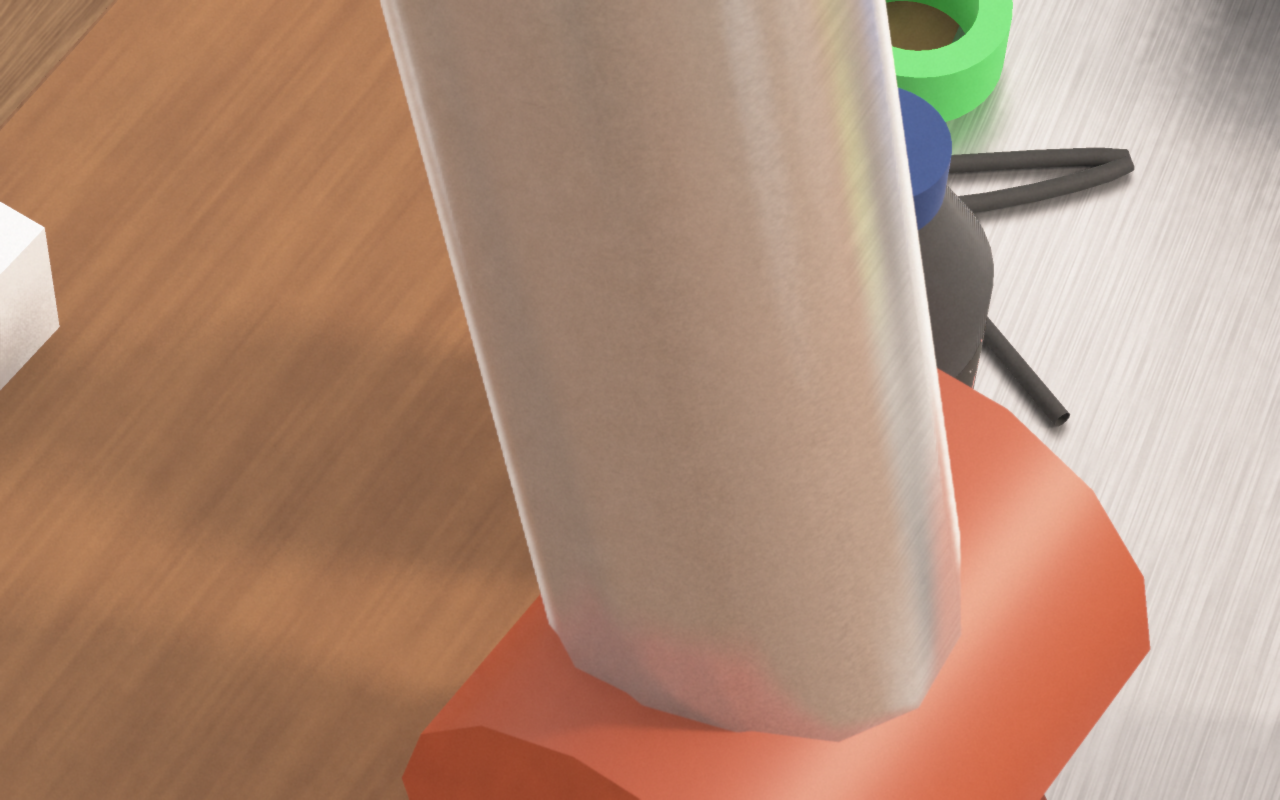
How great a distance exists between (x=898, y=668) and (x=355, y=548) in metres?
0.23

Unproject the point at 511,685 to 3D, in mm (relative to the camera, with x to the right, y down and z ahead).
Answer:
(-23, 51, 685)

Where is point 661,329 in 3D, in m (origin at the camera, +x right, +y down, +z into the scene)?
(0.003, -0.011, 0.592)

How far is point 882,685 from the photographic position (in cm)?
67.3

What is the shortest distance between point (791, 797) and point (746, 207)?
135 mm

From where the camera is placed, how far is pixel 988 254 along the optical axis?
80.1 cm

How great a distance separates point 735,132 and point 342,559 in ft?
1.05

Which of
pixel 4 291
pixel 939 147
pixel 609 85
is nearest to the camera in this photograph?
pixel 609 85

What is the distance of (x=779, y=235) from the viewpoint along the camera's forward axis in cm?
58.5

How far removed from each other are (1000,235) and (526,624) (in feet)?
0.84

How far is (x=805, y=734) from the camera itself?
67.2cm

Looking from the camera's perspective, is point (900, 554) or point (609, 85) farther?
point (900, 554)

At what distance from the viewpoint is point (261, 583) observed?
0.86 meters

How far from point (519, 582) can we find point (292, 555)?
0.170 ft

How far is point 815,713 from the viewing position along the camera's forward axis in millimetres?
668

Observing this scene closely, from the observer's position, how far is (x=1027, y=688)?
0.70 meters

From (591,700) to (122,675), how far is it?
7.97 inches

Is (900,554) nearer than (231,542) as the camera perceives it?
Yes

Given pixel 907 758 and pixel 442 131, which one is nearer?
pixel 442 131

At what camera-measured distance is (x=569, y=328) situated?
59.8cm

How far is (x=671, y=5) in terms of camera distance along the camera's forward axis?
1.786 ft

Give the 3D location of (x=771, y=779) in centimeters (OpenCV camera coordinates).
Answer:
(2.3, 6.6, 66.8)

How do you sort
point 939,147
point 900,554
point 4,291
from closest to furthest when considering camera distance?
1. point 900,554
2. point 939,147
3. point 4,291
